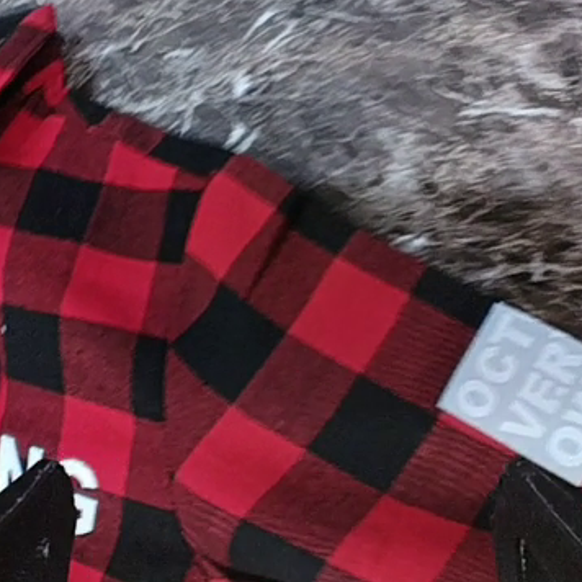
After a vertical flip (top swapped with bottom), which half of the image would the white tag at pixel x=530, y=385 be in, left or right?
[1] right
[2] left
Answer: 1
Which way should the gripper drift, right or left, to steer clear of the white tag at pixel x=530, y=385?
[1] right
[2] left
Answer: 2
